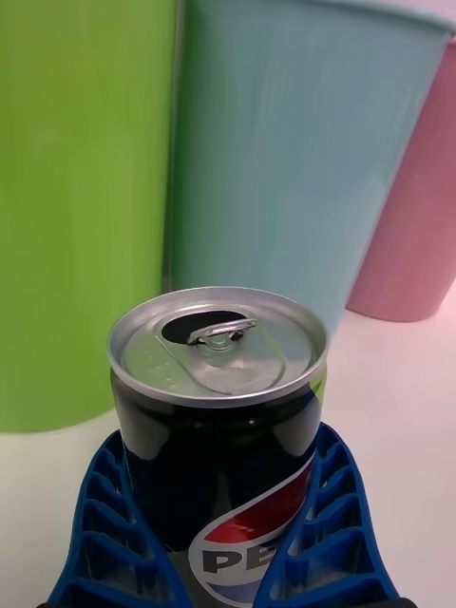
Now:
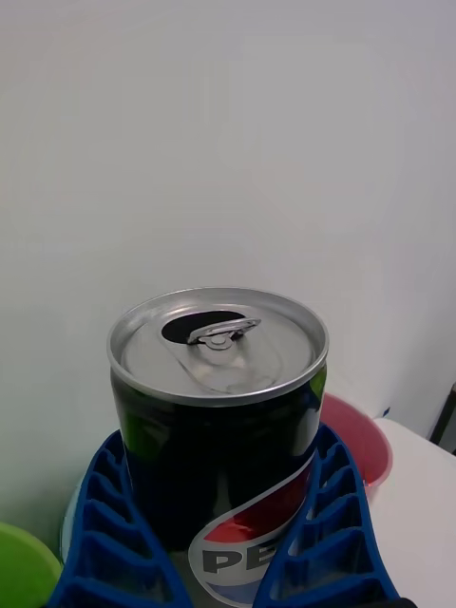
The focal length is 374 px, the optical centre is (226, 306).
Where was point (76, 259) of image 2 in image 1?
out of view
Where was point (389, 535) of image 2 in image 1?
out of view
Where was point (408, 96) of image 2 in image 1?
out of view
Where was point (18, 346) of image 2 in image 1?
out of view
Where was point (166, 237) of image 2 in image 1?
out of view
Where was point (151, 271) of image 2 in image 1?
out of view
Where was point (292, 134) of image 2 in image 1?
out of view
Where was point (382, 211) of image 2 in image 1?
out of view
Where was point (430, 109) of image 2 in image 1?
out of view
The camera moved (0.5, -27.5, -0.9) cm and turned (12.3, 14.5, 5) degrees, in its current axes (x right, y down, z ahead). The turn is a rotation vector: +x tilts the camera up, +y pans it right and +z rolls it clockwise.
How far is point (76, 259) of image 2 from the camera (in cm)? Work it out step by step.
Match in image 1: out of view, so can't triangulate
Estimated depth ≈ 24.1 cm
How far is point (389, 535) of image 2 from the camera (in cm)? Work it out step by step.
Match in image 1: out of view, so can't triangulate
Estimated depth ≈ 54.2 cm
